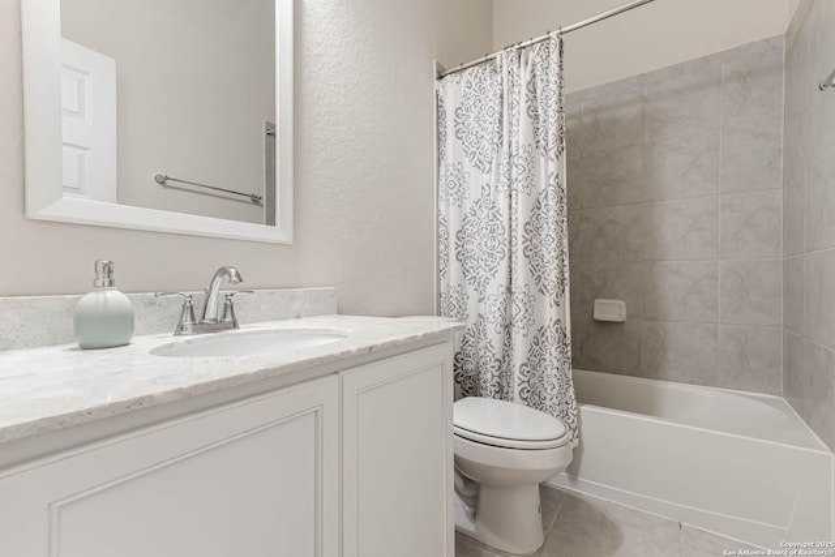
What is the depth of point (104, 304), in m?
0.696
